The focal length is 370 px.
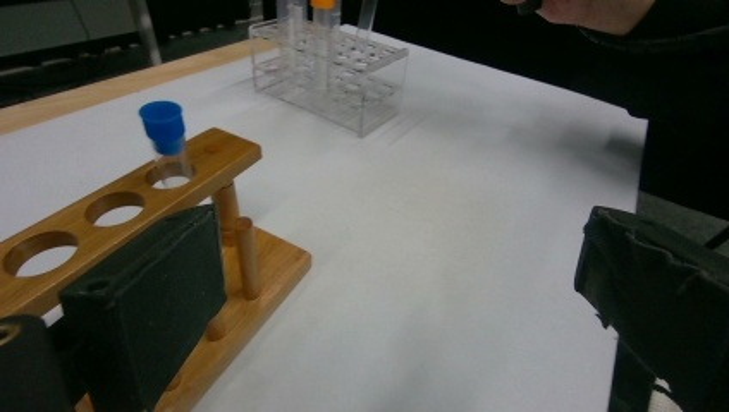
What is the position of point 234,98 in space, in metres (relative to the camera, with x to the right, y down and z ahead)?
(-0.148, -0.123, 0.425)

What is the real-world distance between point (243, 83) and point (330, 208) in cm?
25.0

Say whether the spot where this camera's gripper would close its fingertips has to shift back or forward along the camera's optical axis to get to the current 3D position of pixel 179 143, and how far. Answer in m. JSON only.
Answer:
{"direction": "forward", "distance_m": 0.049}

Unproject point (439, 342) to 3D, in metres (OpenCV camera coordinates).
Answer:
(0.044, 0.080, 0.220)

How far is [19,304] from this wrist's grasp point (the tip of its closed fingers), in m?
0.13

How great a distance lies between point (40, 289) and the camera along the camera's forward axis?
0.417ft

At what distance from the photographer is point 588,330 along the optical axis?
23.4 cm

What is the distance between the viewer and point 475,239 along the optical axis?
0.947 feet

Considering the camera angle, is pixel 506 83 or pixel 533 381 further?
pixel 506 83

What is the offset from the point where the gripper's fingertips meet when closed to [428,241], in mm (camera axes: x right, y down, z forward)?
(39, 19, 170)

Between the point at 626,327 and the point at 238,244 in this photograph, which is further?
the point at 238,244

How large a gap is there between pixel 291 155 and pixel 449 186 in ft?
0.49

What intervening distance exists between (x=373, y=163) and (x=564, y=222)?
17.3cm

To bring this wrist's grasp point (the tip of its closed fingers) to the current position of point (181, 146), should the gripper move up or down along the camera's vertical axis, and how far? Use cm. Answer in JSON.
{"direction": "up", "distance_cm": 3.4}

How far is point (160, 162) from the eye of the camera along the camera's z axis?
0.534ft

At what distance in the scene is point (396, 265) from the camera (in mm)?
263

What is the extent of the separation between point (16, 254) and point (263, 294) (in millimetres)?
111

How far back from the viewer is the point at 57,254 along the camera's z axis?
241 mm

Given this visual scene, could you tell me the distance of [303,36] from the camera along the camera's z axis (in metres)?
0.40

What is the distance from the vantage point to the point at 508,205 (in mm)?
325

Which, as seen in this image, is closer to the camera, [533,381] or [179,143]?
[179,143]

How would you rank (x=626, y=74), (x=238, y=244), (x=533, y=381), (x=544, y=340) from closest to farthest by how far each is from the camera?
(x=238, y=244)
(x=533, y=381)
(x=544, y=340)
(x=626, y=74)

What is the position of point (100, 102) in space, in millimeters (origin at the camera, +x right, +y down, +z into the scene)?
(-307, -122, 430)

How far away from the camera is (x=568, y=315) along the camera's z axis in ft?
0.79

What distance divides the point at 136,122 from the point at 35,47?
147.0 cm

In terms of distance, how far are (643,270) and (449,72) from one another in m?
0.53

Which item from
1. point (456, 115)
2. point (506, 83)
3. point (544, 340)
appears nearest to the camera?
point (544, 340)
